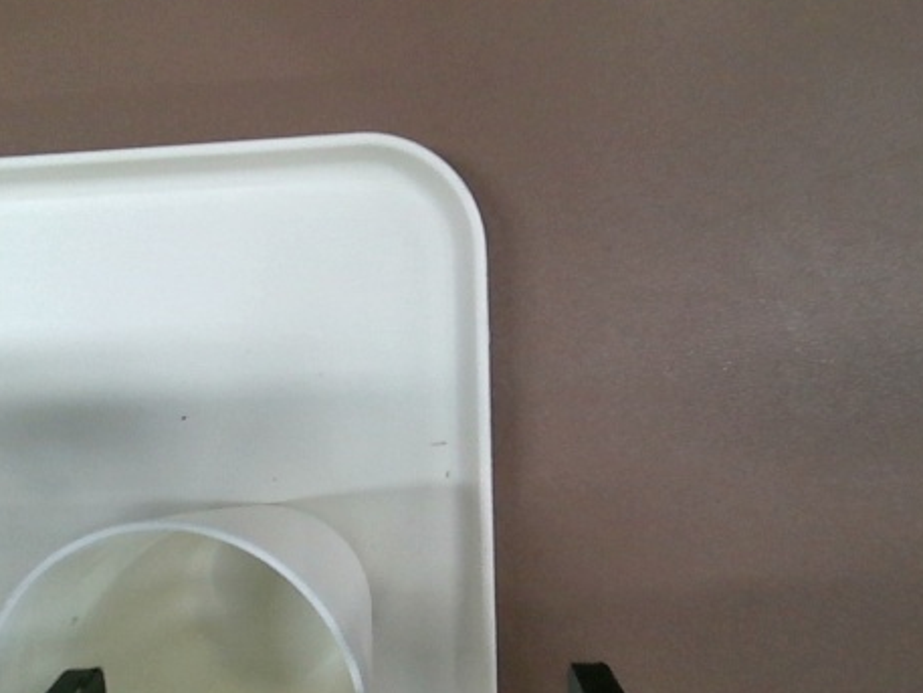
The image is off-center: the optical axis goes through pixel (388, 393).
Could you work out the 3D offset from the gripper's fingertips to the cup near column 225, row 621? Three numbers please, in meters, along the camera axes: x right, y down, z forward. (-0.036, 0.005, 0.059)
